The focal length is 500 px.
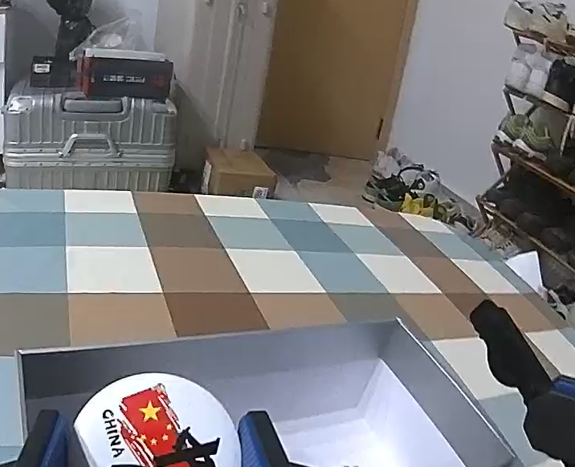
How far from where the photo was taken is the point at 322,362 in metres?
0.232

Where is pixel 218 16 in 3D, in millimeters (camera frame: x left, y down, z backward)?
(172, -667, -1405)

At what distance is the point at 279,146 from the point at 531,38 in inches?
48.59

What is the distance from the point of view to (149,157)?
52.03 inches

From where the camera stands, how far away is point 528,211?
154.3 cm

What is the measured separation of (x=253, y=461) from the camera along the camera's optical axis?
0.320 ft

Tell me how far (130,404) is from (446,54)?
2280 mm

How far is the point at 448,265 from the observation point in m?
0.502

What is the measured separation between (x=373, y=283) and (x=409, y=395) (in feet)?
0.613

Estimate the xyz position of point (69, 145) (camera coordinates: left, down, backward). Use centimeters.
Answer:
(55.7, -24.5, -119.5)

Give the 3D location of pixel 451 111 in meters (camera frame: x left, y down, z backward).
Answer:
(-0.746, -0.541, -2.068)

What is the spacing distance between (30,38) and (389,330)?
181.7 cm

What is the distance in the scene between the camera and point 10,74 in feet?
4.353

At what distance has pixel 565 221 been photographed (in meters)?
1.447

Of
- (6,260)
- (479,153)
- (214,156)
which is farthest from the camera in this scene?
(479,153)

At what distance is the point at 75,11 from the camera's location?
58.40 inches

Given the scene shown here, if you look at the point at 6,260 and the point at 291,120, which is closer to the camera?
the point at 6,260

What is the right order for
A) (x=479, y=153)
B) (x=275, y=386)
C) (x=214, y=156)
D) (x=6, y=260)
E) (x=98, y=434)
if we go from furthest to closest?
(x=479, y=153), (x=214, y=156), (x=6, y=260), (x=275, y=386), (x=98, y=434)

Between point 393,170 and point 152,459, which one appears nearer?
point 152,459

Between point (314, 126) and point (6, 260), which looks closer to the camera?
point (6, 260)

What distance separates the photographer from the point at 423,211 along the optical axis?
1.686 meters

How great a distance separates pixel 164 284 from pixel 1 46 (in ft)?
4.214

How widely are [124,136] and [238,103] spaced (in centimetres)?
44.0
